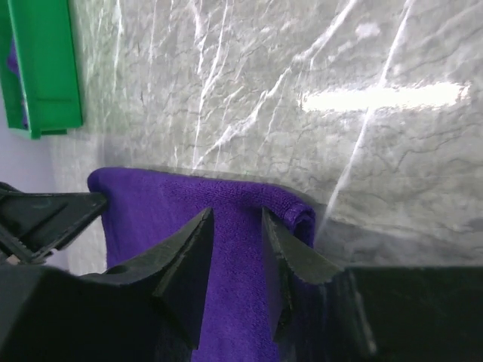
1. How far is the green tray at pixel (38, 24) from the end effector fingertips, in centimetres? Tell me briefly.
About 37.3 centimetres from the green tray at pixel (38, 24).
2. By how much, and which way, is the purple towel at pixel (152, 203) off to the side of the gripper, in centimetres? Tell me briefly.
Best guess: 7.4 centimetres to the left.
3. The purple towel at pixel (152, 203): still ahead of the fingertips after they advance 4 centimetres in the direction they face? Yes or no?
Yes.
